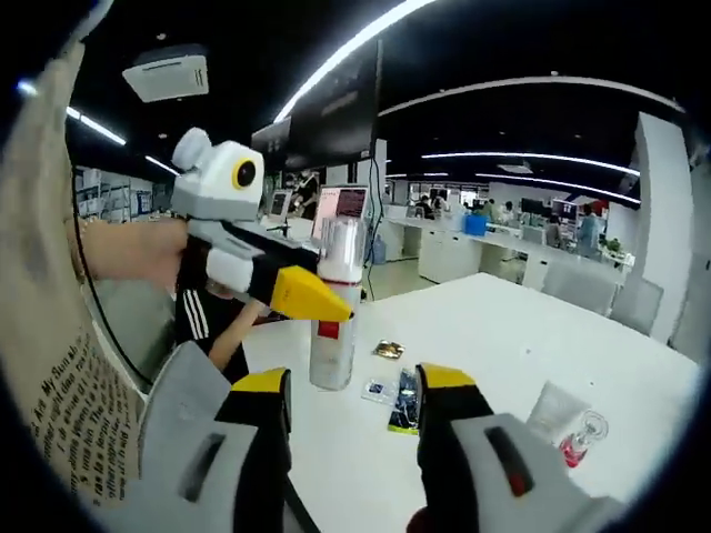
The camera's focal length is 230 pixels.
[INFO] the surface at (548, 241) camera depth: 2.79 metres
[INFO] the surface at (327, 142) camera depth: 0.64 metres
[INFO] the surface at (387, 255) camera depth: 3.91 metres
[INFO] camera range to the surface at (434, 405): 0.07 metres
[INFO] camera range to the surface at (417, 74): 2.07 metres
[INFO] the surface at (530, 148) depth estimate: 3.13 metres
